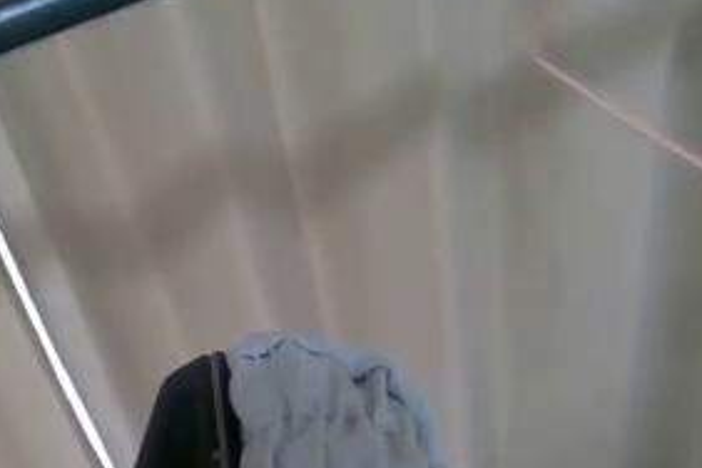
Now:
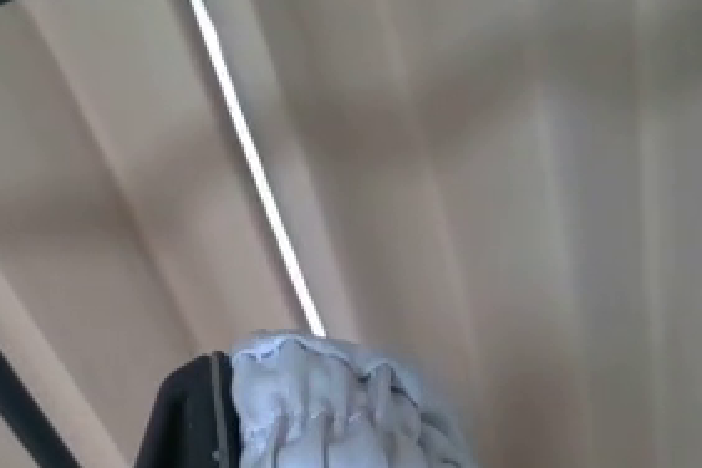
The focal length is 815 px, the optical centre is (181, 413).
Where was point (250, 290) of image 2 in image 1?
[21, 390]
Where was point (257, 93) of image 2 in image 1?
[15, 213]
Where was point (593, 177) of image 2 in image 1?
[284, 266]
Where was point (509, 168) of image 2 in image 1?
[222, 263]
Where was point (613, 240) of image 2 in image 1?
[307, 314]
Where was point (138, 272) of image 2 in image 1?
out of view
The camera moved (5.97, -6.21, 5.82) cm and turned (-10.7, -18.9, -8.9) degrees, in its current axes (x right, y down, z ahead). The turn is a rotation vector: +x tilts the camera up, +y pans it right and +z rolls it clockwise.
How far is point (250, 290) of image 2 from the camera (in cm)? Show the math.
Match in image 1: (21, 390)
Lens distortion: small
Corrected for the turn = (21, 390) rotated by (10.7, 18.9, 8.9) degrees = (309, 231)
Parallax in x = 309 - 250 = 59 px
Pixels from centre = 309 - 181 = 128 px
Depth = (focal length × move right - pixels from centre × move ahead) / parallax = (815 × 5.97 - 128 × 5.82) / 59 = (4865.55 - 744.96) / 59 = 4120.59 / 59 = 69.8 cm
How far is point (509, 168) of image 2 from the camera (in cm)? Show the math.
Match in image 1: (222, 263)
Lens distortion: small
Corrected for the turn = (222, 263) rotated by (10.7, 18.9, 8.9) degrees = (557, 110)
Parallax in y = 110 - 168 = -58 px
Pixels from centre = 110 - 413 = -303 px
Depth = (focal length × move down - pixels from centre × move ahead) / parallax = (815 × (-6.21) - (-303) × 5.82) / (-58) = (-5061.15 - (-1763.46)) / (-58) = -3297.69 / (-58) = 56.9 cm
